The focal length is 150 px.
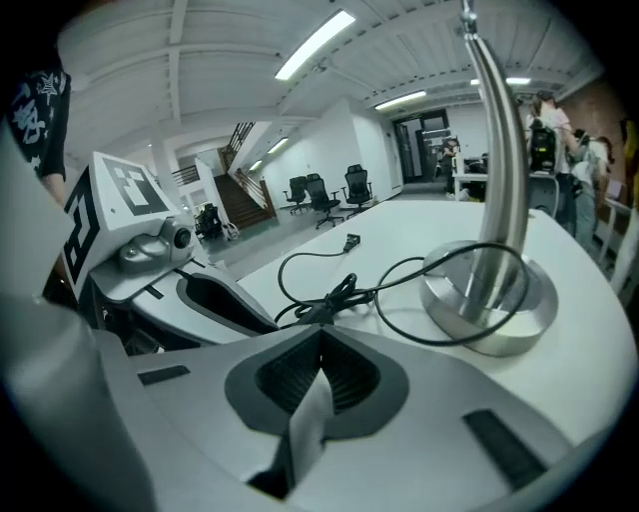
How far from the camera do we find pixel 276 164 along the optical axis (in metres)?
5.137

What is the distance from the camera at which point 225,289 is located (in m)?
0.125

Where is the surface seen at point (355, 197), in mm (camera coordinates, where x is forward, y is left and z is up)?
(3116, -748, 1207)

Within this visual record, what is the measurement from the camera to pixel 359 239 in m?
0.287

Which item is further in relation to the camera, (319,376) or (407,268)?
(407,268)

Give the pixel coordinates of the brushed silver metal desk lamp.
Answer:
(494, 291)

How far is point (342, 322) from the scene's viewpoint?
0.480ft

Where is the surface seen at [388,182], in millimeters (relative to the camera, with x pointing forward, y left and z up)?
(4003, -1989, 2086)

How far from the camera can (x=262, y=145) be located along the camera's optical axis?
411.7cm

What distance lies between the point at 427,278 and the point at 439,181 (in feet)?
18.637

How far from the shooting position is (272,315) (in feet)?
0.586

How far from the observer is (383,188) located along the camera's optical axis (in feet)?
12.717

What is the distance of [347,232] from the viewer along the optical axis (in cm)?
36.9

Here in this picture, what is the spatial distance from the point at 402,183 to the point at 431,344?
5.882 m

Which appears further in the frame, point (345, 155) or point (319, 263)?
point (345, 155)

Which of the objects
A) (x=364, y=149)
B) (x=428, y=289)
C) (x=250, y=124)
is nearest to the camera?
(x=428, y=289)

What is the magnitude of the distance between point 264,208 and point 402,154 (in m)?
5.177

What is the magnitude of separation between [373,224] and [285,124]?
4.662 m
